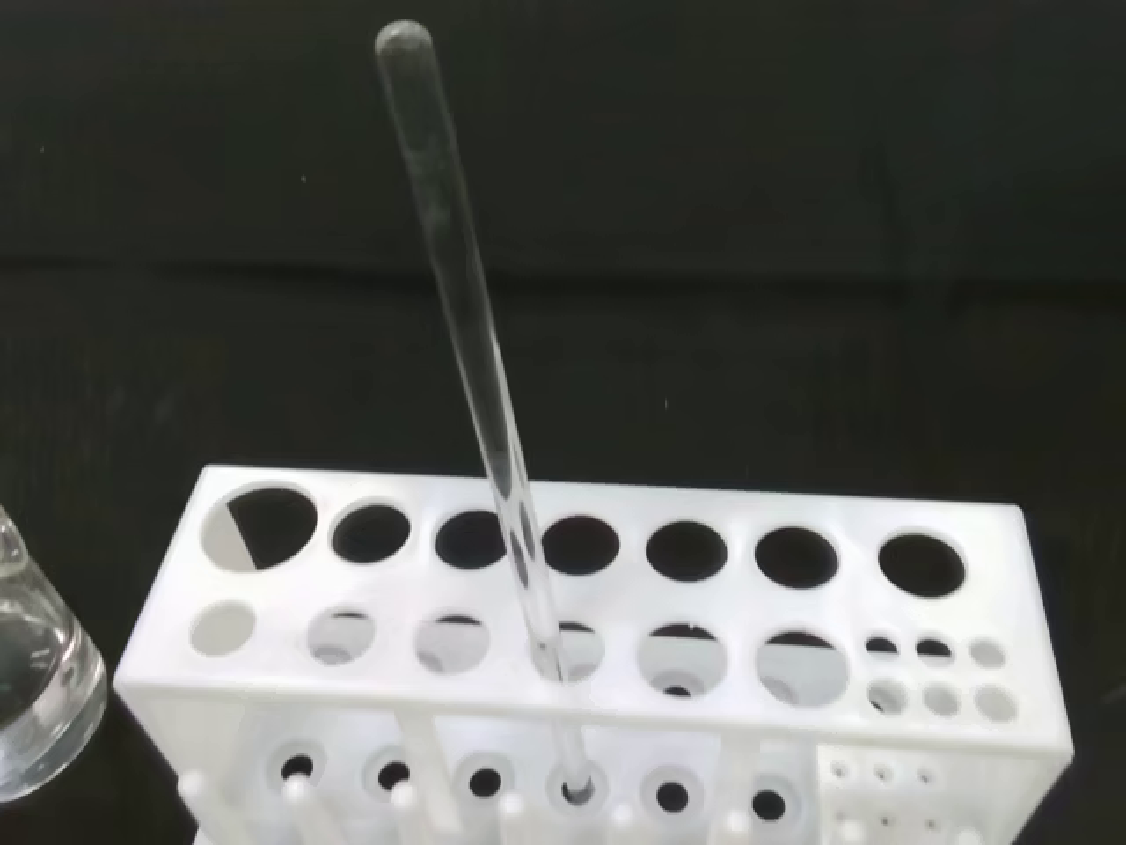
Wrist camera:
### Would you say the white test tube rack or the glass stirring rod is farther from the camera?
white test tube rack

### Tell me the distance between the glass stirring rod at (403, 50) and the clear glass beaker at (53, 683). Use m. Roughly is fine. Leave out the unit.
0.26

